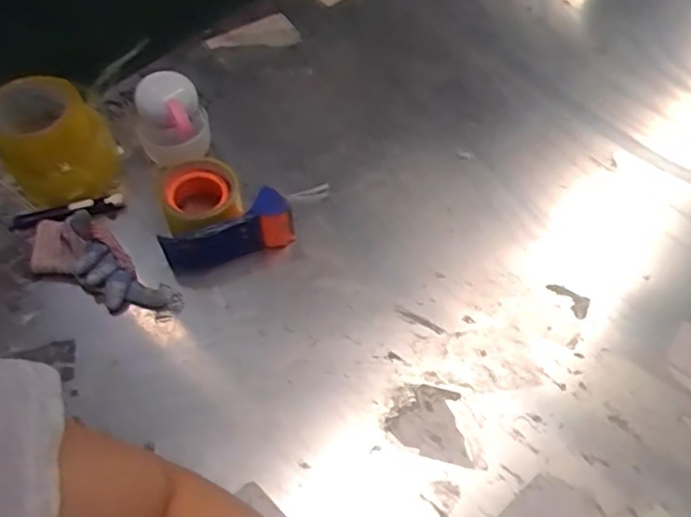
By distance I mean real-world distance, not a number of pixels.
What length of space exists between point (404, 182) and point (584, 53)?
1.683ft

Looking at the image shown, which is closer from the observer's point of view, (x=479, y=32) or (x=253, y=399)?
(x=253, y=399)

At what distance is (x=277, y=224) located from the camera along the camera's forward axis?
2.221 ft

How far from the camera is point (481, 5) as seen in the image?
37.91 inches

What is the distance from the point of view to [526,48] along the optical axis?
98.5 centimetres

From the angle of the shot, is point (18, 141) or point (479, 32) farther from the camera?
point (479, 32)

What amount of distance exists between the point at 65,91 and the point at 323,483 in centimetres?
46.5

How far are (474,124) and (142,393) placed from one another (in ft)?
1.693

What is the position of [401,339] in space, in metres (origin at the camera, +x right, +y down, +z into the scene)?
(0.059, 0.085, 0.659)

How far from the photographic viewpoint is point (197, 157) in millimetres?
689

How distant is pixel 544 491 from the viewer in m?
0.603

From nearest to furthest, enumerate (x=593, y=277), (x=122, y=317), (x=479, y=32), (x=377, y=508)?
(x=377, y=508)
(x=122, y=317)
(x=593, y=277)
(x=479, y=32)

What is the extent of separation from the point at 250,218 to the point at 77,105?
21.2 centimetres

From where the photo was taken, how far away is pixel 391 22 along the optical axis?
2.874 ft

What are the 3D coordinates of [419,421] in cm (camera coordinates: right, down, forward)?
(7.3, 16.2, 62.5)

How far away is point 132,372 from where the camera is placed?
2.041 ft

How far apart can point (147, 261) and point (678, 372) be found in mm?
573

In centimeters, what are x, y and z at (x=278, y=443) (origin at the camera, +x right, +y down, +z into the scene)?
(-6.3, 17.5, 59.8)

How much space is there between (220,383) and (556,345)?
355 millimetres

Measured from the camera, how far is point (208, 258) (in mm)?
664

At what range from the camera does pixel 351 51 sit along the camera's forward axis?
33.46 inches

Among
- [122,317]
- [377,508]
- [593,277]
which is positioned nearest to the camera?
[377,508]
